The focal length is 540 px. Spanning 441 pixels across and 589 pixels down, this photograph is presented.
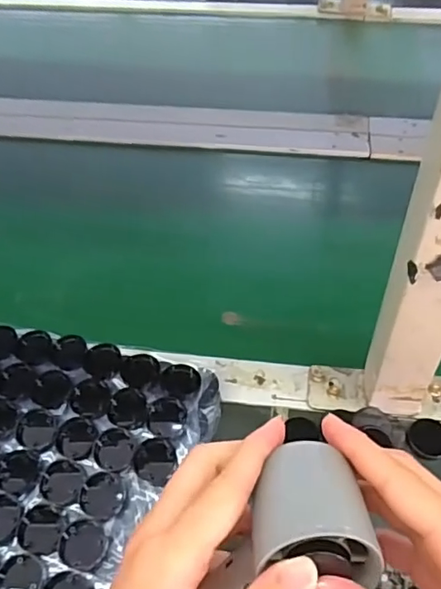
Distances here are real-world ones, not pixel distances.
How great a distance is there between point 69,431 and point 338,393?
0.677ft

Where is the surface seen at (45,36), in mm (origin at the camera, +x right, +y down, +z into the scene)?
(-328, -486, 1026)

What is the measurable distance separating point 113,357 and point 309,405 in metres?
0.158

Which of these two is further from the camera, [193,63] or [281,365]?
[193,63]

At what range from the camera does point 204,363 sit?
0.441m

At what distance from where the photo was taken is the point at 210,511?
0.805 ft

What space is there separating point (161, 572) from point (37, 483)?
181mm

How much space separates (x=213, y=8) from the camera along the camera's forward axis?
99.3cm

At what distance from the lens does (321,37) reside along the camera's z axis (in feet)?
2.890

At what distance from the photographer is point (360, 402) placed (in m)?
0.415

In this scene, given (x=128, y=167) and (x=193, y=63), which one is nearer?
(x=128, y=167)

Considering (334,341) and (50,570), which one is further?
(334,341)

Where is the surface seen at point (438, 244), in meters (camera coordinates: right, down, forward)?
(0.116, -0.026, 0.283)

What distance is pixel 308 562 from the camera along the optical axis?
0.233 m

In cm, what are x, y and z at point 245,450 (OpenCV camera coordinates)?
(1.2, 7.7, 26.8)

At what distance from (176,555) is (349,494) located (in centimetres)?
8.7

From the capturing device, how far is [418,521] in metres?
0.239

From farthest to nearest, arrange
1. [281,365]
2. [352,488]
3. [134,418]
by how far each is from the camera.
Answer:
[281,365] → [134,418] → [352,488]

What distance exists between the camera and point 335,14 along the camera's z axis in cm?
88.6

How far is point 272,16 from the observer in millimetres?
965

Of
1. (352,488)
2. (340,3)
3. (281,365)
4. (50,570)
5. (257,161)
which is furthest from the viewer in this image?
(340,3)

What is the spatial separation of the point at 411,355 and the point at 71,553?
25.4 cm
